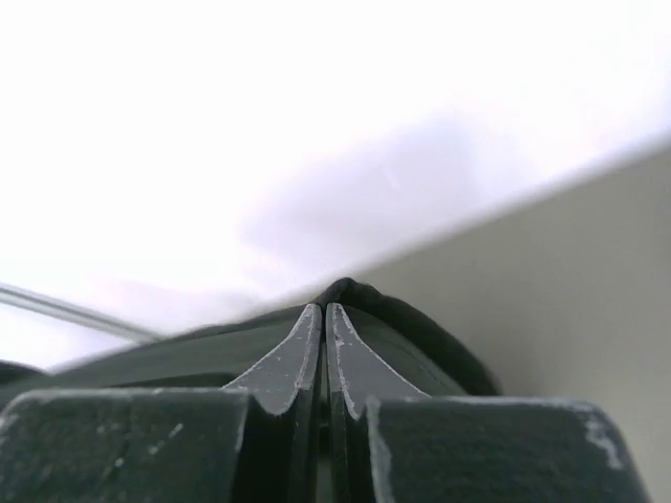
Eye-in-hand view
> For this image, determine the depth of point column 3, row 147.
about 52.5 centimetres
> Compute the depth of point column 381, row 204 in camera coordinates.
about 64.9 centimetres
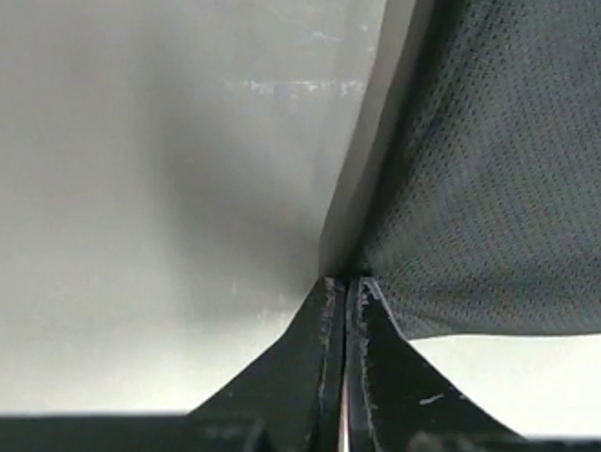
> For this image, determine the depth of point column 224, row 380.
about 15.8 centimetres
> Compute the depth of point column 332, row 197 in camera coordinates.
about 13.7 centimetres
